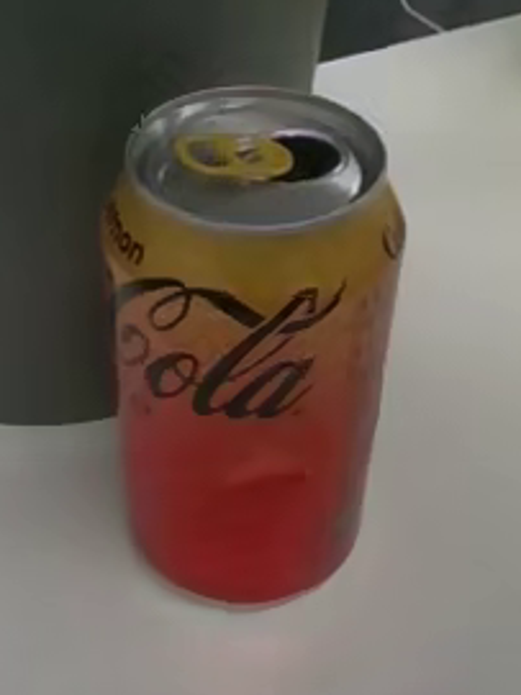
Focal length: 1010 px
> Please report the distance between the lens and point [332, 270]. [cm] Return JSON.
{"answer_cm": 19.5}
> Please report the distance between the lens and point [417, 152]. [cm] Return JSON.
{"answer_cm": 43.7}
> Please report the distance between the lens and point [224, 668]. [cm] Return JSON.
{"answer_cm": 25.4}
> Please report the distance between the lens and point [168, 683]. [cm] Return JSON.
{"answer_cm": 25.1}
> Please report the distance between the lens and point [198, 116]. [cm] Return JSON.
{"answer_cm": 21.5}
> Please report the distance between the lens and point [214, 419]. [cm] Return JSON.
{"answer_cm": 21.5}
